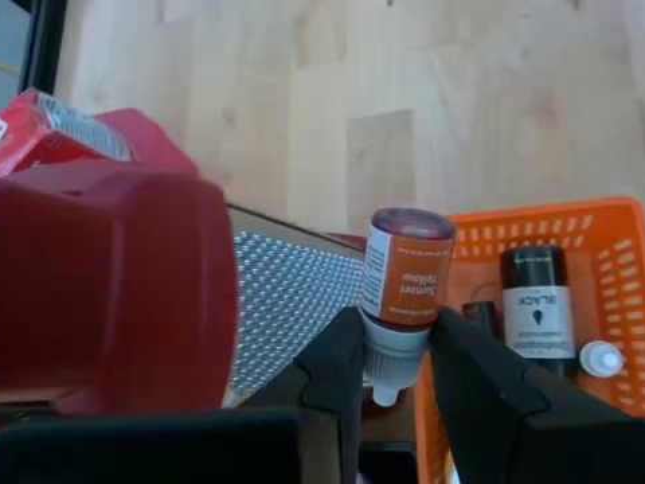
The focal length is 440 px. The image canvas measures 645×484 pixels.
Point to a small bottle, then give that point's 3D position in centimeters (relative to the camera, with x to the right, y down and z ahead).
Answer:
(406, 281), at (1.8, 0.8, 8.9)

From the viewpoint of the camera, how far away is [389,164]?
301 mm

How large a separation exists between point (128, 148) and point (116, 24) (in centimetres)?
21.8

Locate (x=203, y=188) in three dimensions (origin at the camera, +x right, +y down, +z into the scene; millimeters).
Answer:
(-32, -14, 121)

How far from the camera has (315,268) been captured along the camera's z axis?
0.567ft

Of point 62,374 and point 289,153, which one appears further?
point 289,153

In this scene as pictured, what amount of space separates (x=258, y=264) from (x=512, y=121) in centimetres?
21.9

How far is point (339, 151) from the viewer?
318 mm

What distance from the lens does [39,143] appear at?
249 millimetres

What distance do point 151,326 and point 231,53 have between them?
336 millimetres

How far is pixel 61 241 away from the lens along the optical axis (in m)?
0.080

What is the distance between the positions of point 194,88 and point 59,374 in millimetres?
347

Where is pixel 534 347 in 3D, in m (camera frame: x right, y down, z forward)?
(0.107, 0.054, 0.212)

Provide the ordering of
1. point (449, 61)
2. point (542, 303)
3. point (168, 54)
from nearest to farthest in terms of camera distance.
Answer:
point (542, 303)
point (449, 61)
point (168, 54)

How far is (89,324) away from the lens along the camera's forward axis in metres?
0.083

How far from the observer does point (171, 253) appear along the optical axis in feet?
0.336

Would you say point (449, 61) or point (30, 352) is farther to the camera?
point (449, 61)

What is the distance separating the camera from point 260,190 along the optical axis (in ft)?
1.100
